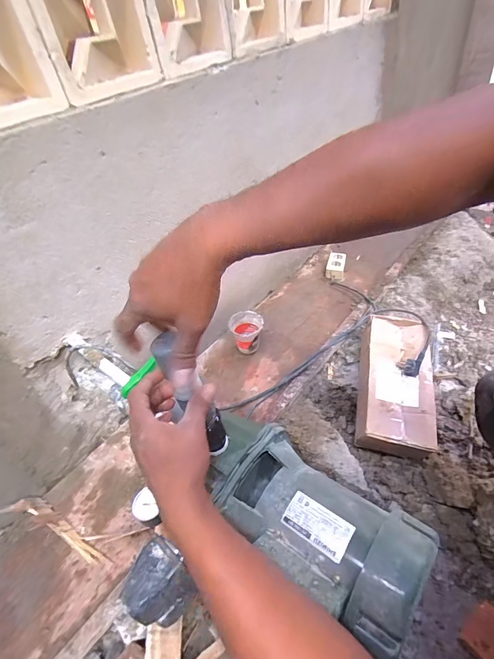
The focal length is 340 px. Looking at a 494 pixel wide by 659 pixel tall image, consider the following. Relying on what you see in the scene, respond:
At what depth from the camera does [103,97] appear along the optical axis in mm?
600

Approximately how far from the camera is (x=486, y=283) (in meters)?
1.202

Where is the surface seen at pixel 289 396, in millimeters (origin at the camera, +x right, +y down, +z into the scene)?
(105, 165, 847)

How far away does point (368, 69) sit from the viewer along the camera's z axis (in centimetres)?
112.9

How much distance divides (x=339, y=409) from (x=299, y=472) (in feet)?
1.664

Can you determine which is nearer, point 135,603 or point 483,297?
point 135,603

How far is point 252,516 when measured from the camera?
431 mm

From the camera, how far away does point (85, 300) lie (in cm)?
68.7

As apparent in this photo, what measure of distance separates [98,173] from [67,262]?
17.3 cm

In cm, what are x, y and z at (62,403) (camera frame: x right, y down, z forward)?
(-40.3, 16.1, 75.1)

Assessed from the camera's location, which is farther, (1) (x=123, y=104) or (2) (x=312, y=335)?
(2) (x=312, y=335)

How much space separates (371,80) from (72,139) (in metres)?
1.062

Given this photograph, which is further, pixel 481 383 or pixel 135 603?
pixel 481 383

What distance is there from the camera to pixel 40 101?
55.3cm

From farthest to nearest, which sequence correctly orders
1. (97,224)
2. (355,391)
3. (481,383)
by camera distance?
(355,391) → (97,224) → (481,383)

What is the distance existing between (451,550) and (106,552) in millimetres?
672

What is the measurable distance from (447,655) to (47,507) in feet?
2.574

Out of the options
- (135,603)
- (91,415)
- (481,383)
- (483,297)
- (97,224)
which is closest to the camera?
(135,603)

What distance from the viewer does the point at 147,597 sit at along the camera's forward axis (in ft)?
1.353

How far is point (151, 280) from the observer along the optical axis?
0.972ft

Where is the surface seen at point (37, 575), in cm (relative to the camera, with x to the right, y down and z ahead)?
(-40.2, 47.2, 66.0)

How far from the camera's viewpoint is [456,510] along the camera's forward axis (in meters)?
0.697

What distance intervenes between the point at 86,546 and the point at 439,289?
120.3cm
